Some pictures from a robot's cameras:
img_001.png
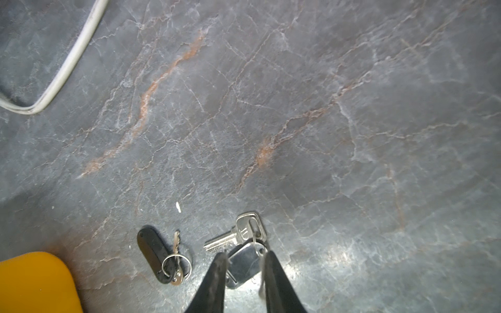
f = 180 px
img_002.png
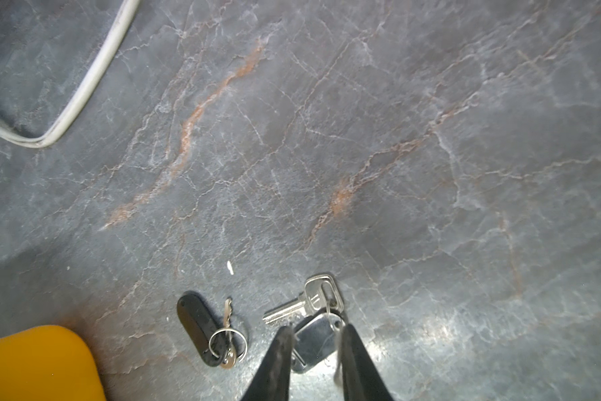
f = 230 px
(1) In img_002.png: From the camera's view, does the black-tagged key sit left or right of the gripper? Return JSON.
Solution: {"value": "left"}
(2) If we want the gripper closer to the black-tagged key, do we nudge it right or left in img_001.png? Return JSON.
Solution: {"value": "left"}
